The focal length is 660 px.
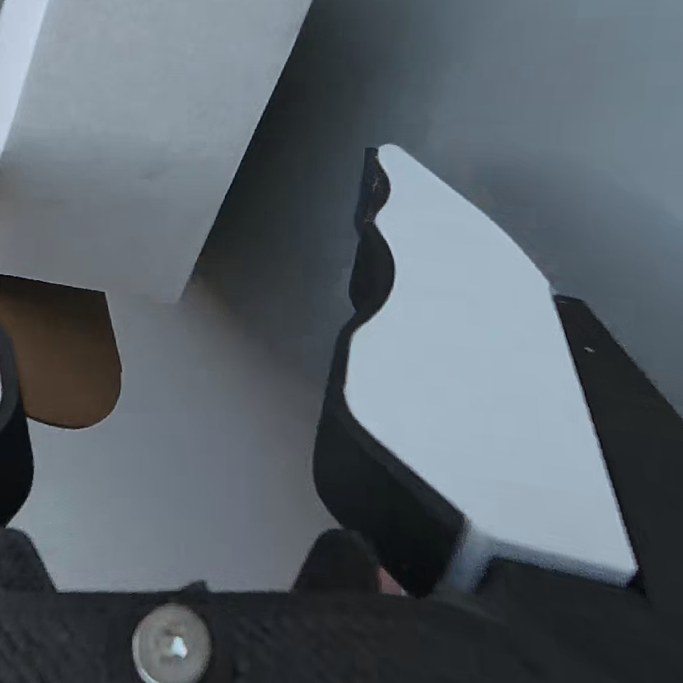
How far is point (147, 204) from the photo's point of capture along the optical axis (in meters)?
0.138

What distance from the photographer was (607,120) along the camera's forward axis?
14.7 centimetres

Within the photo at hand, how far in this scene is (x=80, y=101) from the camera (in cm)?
11.8

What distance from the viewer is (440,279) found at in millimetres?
97

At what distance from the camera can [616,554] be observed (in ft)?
0.243

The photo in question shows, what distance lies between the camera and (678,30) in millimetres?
137

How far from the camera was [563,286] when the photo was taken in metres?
0.156

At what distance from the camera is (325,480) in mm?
84
